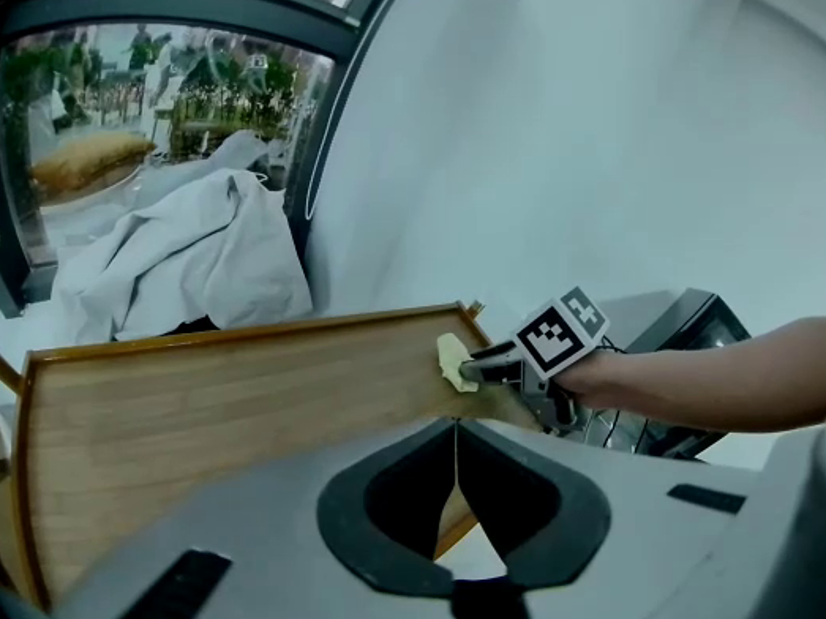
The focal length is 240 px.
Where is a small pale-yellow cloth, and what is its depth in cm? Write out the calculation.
Pixel: (454, 354)
Endpoints: (447, 333), (463, 392)
Span in pixels = √((463 − 447)² + (392 − 333)²) = 61 px
Real span ≈ 9.4 cm
Depth = focal length × real span / span in pixels = 240 × 9.4 / 61 = 37.0 cm
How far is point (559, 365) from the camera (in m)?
0.226
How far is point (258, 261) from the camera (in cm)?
34.5
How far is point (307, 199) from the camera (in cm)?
52.9
